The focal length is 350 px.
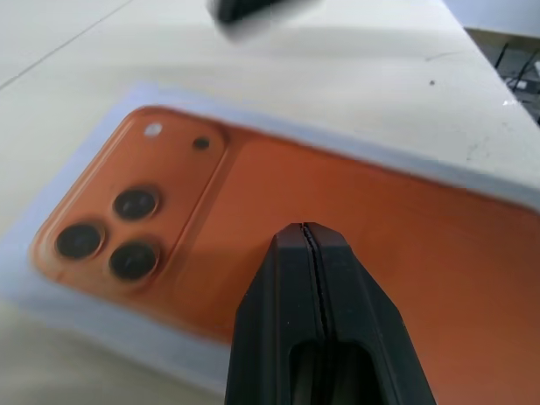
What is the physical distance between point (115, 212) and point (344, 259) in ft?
0.253

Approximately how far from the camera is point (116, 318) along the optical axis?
9.0 cm

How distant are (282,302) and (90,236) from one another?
74mm

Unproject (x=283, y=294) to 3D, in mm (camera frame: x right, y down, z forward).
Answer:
(2, 17, 64)

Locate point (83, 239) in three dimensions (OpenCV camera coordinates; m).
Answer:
(-0.058, 0.011, 0.106)

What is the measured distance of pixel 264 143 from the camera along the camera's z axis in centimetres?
13.1

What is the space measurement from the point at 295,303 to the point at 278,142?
82mm

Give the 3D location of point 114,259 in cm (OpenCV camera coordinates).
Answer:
(-4.6, 1.7, 10.2)

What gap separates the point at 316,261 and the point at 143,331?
0.165ft

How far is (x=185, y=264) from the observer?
0.100 meters

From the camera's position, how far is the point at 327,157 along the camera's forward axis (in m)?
0.130

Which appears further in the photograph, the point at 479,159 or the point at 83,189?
the point at 479,159

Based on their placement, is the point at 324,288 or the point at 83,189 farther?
the point at 83,189

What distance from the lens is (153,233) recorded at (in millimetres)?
107

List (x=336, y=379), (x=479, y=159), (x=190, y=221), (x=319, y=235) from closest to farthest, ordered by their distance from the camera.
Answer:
(x=336, y=379) < (x=319, y=235) < (x=190, y=221) < (x=479, y=159)

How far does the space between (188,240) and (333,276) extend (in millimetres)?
53

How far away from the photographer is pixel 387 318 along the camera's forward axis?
6.2 centimetres

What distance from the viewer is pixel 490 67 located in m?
0.263

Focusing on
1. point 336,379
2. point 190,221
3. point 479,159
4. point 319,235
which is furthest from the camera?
point 479,159

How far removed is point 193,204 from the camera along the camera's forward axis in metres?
0.113

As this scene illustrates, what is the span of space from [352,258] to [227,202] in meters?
0.052

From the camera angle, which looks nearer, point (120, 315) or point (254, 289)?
point (254, 289)

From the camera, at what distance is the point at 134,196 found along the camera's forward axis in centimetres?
11.5
